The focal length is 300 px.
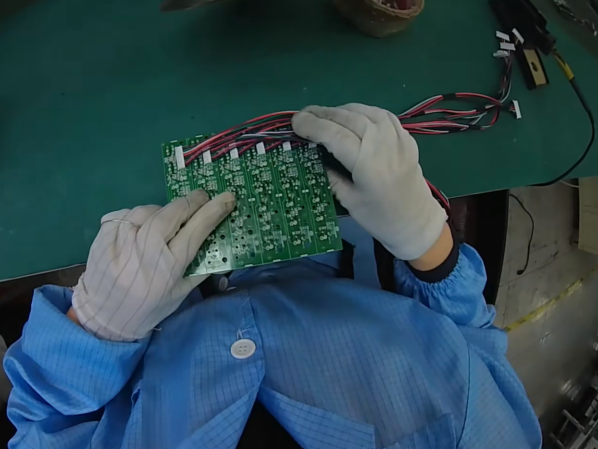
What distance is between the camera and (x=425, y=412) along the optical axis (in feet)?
0.56

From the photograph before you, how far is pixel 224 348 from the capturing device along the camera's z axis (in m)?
0.22

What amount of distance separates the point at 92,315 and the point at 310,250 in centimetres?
18.8

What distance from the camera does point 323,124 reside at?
0.22 meters

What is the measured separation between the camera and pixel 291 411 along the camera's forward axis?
0.547 feet

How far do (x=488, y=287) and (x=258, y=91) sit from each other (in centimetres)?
97.9

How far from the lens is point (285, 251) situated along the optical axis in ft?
0.79

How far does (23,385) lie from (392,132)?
0.41m

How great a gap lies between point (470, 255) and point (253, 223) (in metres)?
0.24

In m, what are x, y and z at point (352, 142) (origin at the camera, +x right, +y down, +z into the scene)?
(0.042, -0.061, 0.212)

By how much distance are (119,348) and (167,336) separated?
68mm

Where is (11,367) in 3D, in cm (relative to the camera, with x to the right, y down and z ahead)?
(-26.8, 13.8, 15.3)

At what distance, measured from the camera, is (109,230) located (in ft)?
0.59

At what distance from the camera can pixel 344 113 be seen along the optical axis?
0.733ft

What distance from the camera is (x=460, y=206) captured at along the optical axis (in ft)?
3.19

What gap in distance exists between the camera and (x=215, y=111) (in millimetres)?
251

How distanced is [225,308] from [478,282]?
0.26 m

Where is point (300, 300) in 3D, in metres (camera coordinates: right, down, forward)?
(0.003, 0.071, 0.272)
